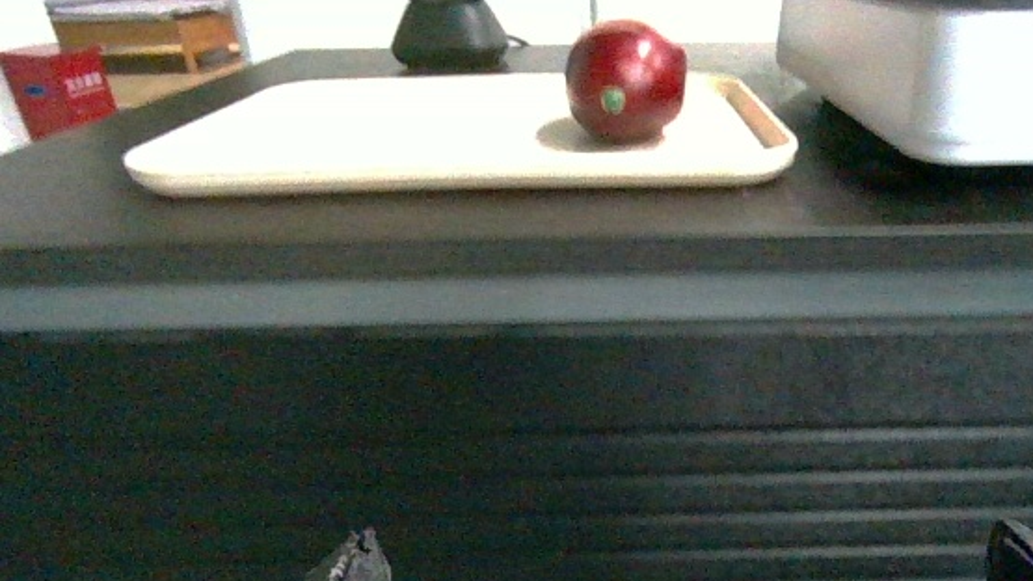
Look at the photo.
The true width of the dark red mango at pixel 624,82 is 60 mm.
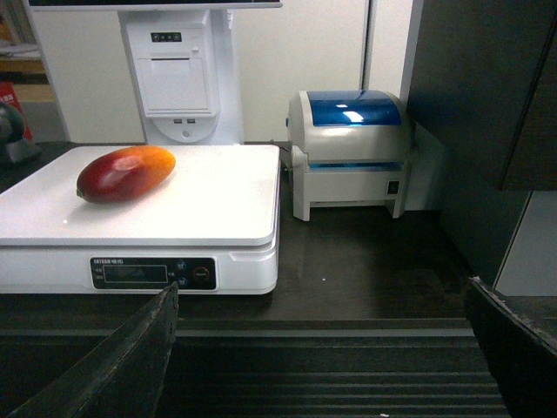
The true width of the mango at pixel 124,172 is 61 mm.
